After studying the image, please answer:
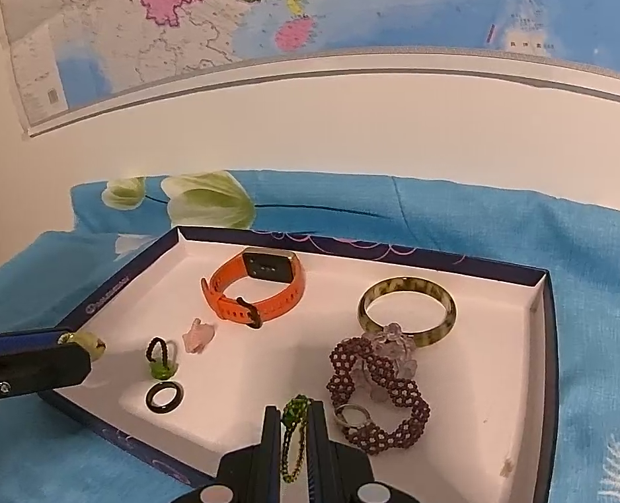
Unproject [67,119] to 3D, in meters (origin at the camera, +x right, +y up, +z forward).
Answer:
(-0.340, 0.204, 0.488)

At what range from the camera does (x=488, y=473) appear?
0.489ft

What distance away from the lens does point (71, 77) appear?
443 millimetres

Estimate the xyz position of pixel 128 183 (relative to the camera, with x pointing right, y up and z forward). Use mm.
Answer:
(-225, 93, 472)

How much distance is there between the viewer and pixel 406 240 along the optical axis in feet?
1.090

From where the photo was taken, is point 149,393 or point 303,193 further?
point 303,193

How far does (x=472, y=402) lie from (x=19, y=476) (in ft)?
0.860

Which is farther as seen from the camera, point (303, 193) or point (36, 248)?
point (36, 248)

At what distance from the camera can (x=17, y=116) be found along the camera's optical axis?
537mm

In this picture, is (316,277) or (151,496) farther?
(316,277)

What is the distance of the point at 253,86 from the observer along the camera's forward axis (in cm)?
36.0

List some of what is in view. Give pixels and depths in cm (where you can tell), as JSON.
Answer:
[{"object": "green bead", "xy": [160, 360], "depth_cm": 22.9}, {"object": "small metal ring", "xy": [354, 416]}]

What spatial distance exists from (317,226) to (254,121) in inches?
4.75

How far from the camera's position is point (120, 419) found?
201mm

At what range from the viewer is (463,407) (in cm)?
18.4

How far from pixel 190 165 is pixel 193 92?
0.282 feet

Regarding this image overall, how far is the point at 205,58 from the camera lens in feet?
1.187

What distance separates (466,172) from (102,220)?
454mm
